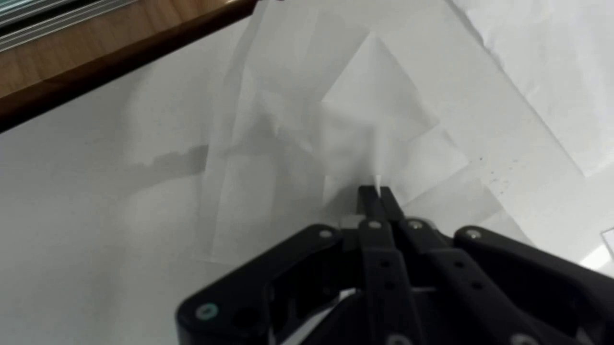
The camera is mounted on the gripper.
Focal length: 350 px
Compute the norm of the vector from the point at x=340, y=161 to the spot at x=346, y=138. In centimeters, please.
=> 1.1 cm.
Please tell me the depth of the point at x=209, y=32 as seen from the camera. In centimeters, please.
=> 32.1 cm.
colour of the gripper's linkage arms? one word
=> Black
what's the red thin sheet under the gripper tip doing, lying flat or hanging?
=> The sheet is white, not red; it's lying on the surface.
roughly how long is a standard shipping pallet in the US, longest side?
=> About 48 inches (1.2 m)
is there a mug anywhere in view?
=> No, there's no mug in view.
